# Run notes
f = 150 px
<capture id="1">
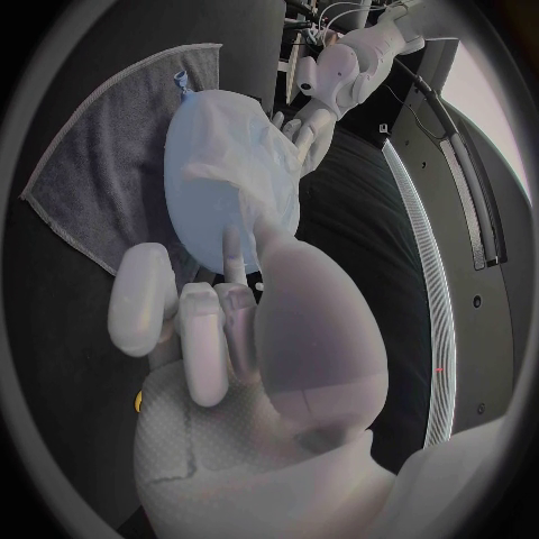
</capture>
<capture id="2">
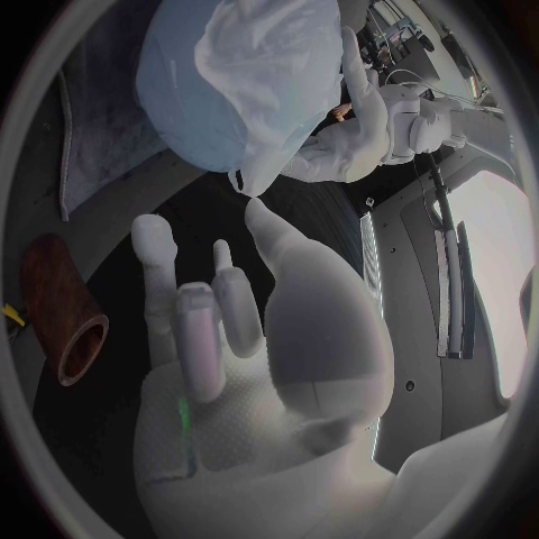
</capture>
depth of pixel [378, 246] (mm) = 1656
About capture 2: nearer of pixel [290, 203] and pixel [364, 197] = pixel [290, 203]
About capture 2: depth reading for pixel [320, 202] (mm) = 1374
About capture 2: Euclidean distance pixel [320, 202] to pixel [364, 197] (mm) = 1179
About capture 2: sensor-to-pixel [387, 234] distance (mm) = 1600
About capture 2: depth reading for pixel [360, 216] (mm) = 2125
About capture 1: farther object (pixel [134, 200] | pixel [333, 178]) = pixel [333, 178]
